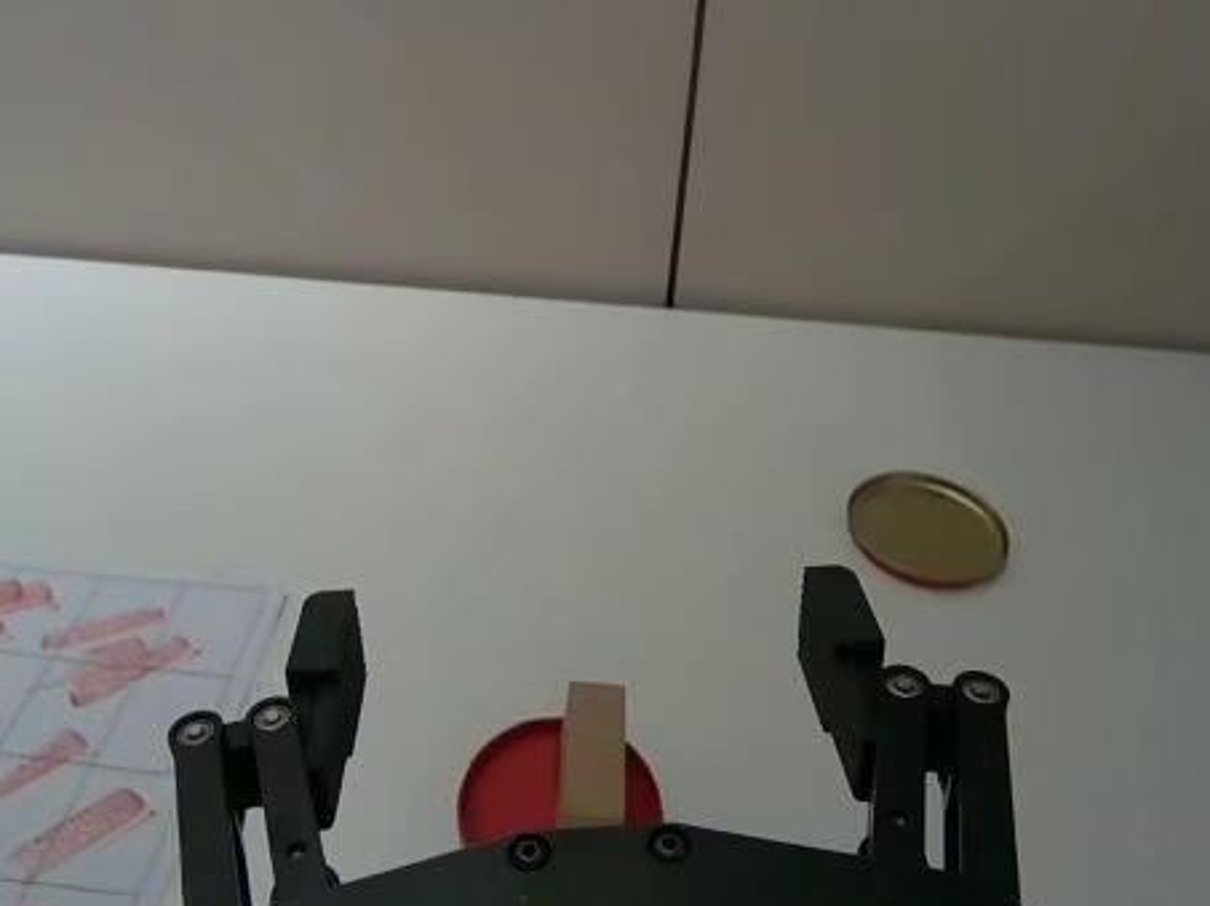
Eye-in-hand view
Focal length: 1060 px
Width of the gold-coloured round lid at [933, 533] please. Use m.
0.062 m
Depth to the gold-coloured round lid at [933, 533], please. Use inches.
16.8 in
